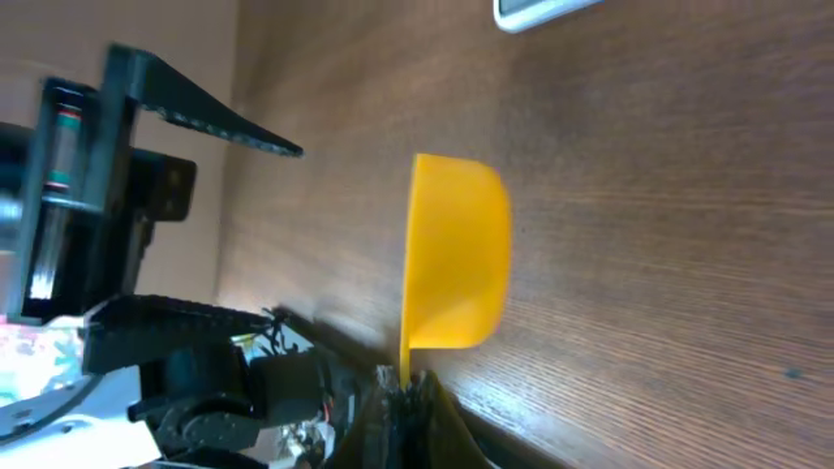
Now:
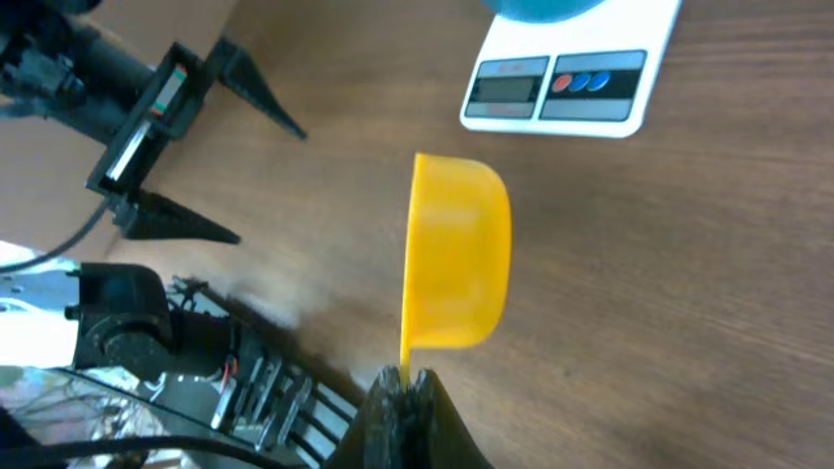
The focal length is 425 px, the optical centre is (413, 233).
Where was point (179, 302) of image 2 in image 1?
[273, 335]
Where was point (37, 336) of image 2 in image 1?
[113, 439]
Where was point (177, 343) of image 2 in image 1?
[262, 403]
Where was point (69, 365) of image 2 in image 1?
[160, 457]
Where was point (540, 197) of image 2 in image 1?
[649, 91]
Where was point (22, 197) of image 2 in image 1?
hidden
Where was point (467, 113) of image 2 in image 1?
[502, 10]
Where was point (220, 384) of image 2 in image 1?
[325, 426]
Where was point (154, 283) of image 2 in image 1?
[219, 346]
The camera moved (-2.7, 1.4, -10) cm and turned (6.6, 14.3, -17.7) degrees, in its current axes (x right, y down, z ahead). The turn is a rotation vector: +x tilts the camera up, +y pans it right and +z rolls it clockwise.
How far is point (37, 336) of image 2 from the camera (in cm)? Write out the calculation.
Match in image 1: (113, 439)
Lens distortion: small
With the camera's turn undone = (113, 439) rotated by (-6.6, -14.3, 17.7) degrees = (-197, 414)
Disparity in x = -197 - 37 = -234 px
Pixels from centre = -197 - 413 = -610 px
Depth = (focal length * move right - pixels from centre * move ahead) / disparity = (425 * (-2.7) - (-610) * (-10)) / (-234) = (-1147.5 - 6100) / (-234) = -7247.5 / (-234) = 31.0 cm
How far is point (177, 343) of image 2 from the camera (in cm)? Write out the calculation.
Match in image 1: (262, 403)
Lens distortion: small
With the camera's turn undone = (262, 403) rotated by (-6.6, -14.3, 17.7) degrees = (50, 409)
Disparity in x = 50 - 177 = -127 px
Pixels from centre = 50 - 413 = -363 px
Depth = (focal length * move right - pixels from centre * move ahead) / disparity = (425 * (-2.7) - (-363) * (-10)) / (-127) = (-1147.5 - 3630) / (-127) = -4777.5 / (-127) = 37.6 cm
